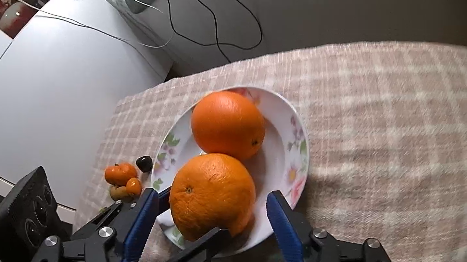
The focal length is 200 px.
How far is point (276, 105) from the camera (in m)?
0.180
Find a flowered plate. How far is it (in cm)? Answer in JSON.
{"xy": [280, 165], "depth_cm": 16.3}
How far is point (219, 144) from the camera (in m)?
0.169
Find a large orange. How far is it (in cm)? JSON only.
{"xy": [212, 192], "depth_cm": 13.2}
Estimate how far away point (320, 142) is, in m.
0.170
